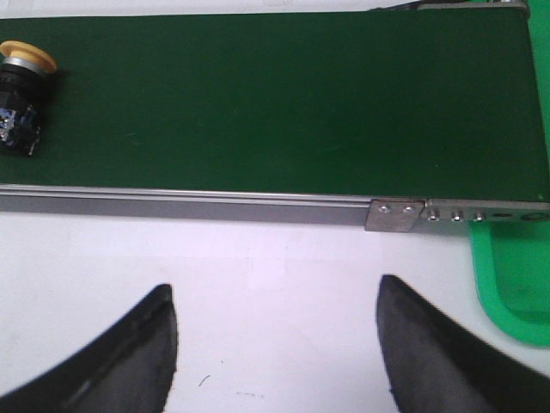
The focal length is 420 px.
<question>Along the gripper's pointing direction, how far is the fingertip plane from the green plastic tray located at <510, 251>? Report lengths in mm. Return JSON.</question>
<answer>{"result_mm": 192}</answer>
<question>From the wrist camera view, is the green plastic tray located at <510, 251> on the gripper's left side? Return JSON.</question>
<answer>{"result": false}</answer>
